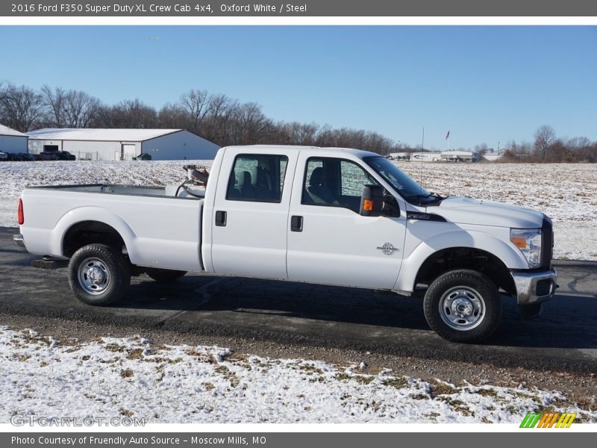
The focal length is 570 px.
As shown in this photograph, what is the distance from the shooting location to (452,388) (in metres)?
4.91

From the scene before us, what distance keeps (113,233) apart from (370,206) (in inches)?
135

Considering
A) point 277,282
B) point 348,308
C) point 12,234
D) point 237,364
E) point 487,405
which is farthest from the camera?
point 12,234

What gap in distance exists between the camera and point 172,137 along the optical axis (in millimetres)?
78188

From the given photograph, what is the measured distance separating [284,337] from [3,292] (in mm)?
4219

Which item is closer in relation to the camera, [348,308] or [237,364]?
[237,364]

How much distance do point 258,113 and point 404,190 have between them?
2060cm

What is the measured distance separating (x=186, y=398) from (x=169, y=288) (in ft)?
12.7

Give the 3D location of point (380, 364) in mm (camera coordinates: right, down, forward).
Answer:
(782, 1339, 5500)

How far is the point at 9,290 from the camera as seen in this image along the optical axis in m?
7.91

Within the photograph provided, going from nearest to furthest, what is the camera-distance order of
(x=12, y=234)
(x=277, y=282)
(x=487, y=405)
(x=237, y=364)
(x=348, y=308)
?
(x=487, y=405)
(x=237, y=364)
(x=348, y=308)
(x=277, y=282)
(x=12, y=234)

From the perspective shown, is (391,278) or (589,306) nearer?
(391,278)

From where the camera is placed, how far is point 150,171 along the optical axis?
132 feet

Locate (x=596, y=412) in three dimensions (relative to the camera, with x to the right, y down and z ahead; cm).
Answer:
(234, 148, 451)

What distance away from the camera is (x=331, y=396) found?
15.4ft

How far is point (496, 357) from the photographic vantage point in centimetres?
568

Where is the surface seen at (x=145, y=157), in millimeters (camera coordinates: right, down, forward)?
(-17992, -7748, 67438)

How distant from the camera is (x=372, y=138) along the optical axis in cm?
1128

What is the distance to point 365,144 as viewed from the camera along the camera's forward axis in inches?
443

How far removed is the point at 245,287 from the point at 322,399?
12.8 ft

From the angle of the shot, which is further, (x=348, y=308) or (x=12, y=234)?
(x=12, y=234)

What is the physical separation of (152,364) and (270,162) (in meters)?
2.66

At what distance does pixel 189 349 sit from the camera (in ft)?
18.9
